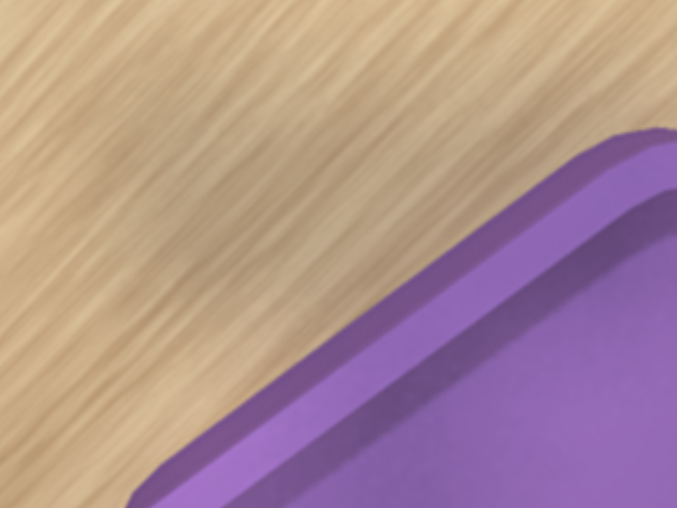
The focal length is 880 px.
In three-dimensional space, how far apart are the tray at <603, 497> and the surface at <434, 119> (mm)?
50 millimeters or so.
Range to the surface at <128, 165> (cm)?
Close to 9.8 centimeters.
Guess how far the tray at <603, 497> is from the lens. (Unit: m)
The camera is 0.104 meters from the tray at <603, 497>.
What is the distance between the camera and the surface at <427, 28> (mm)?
Close to 95 millimeters.
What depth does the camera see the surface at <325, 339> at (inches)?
The camera is 4.1 inches from the surface at <325, 339>.
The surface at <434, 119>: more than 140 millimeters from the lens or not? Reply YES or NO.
NO.
